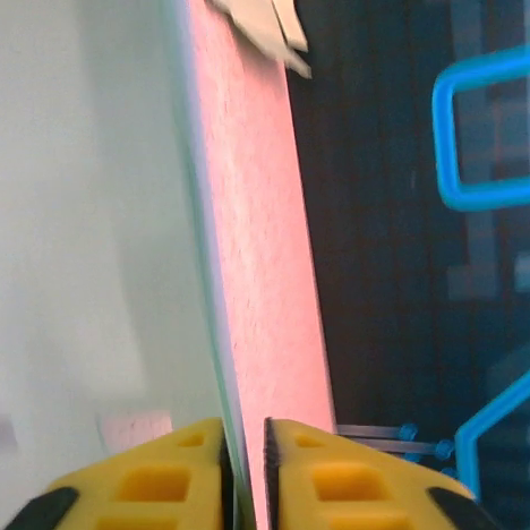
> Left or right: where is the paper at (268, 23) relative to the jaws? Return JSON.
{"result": "right"}
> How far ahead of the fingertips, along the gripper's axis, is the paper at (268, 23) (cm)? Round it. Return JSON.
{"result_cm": 40}
